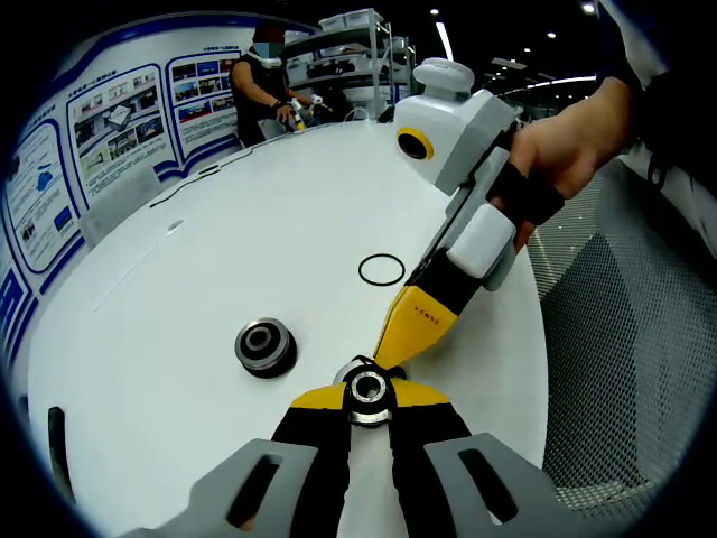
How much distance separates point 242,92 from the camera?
905 mm

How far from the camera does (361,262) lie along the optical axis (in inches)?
9.27

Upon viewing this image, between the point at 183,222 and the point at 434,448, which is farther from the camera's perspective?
the point at 183,222

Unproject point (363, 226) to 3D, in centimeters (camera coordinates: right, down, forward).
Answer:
(-0.1, -5.9, 28.7)

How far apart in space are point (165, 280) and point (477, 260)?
35.1 cm

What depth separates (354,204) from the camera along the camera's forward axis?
338 mm

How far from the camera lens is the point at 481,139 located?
0.337ft

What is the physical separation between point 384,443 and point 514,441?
3.28 inches

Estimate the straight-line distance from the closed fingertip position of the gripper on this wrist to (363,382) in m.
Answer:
0.015

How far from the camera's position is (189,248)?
0.966ft

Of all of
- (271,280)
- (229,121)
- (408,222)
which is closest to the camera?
(271,280)

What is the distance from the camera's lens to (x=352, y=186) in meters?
0.396

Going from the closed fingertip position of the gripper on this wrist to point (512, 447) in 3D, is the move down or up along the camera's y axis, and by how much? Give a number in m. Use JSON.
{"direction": "down", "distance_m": 0.048}

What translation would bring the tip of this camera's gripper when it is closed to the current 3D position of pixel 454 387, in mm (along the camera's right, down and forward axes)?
(55, 15, 20)

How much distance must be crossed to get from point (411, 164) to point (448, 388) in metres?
0.157

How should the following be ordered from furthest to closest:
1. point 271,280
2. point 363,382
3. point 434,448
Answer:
point 271,280 → point 363,382 → point 434,448

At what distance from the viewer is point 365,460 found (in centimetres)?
10.6

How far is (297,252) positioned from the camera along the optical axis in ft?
0.840

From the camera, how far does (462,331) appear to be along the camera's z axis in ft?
0.550

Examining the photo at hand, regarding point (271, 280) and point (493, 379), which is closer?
point (493, 379)

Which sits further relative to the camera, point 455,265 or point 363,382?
point 363,382

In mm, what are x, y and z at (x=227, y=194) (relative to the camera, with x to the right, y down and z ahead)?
(-308, -183, 453)

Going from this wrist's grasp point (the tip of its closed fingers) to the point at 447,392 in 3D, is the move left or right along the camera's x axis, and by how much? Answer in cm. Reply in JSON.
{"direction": "right", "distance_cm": 5.0}

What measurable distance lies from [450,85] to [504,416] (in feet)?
0.685

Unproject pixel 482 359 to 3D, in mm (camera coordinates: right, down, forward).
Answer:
(84, 60, 148)

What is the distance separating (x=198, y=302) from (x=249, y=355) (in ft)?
0.393

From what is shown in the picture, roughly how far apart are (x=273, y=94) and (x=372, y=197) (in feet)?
4.176
